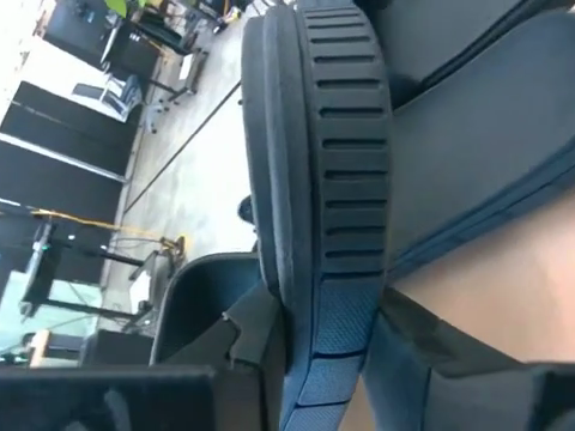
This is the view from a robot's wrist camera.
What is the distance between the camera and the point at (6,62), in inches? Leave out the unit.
161.1

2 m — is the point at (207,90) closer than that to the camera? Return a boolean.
False

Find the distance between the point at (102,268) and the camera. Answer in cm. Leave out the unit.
455.9

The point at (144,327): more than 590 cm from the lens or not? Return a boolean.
False

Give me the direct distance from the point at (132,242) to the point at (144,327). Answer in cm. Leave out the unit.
116.4

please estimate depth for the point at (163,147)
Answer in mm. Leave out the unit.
4624

